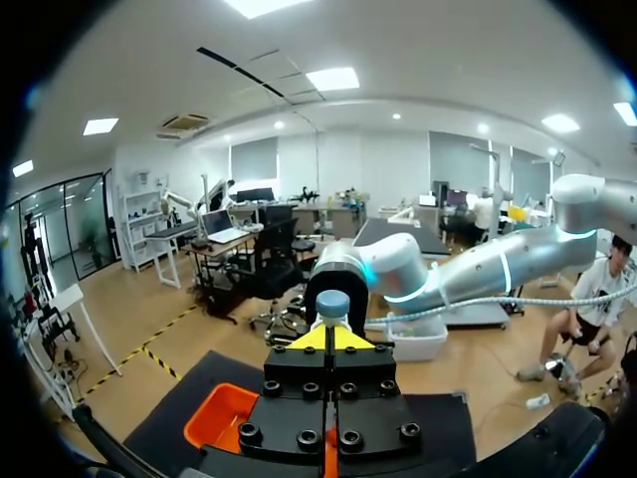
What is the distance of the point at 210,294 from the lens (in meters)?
2.068

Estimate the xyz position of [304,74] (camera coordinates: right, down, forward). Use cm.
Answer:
(-30.1, -215.2, 192.4)

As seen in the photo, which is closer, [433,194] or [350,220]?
[350,220]

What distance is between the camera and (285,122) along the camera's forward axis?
3708mm

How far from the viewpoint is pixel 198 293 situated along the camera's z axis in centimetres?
226.3

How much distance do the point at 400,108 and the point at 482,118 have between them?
148.2cm

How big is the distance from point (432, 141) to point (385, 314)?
4150mm

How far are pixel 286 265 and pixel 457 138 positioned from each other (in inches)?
189.17

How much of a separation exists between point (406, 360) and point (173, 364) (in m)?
1.807

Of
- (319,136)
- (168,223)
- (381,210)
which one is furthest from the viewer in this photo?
(319,136)

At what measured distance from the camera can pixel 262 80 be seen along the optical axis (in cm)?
192.8

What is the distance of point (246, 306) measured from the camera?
6.780ft

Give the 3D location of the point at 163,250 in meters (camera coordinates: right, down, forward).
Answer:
(-3.519, 0.025, 3.511)

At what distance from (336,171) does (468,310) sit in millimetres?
3984

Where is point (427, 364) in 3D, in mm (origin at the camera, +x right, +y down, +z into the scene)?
(712, 833, 1238)

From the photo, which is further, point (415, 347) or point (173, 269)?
point (173, 269)

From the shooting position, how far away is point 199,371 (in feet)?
1.353

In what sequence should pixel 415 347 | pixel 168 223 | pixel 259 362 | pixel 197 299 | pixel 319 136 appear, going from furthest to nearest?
pixel 319 136 > pixel 168 223 > pixel 197 299 > pixel 259 362 > pixel 415 347

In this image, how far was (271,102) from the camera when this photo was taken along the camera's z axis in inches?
107.64

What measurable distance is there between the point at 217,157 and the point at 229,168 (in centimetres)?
51.5

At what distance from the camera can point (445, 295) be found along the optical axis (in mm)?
313

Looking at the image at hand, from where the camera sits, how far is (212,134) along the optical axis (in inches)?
139.19

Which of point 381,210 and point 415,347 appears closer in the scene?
point 415,347
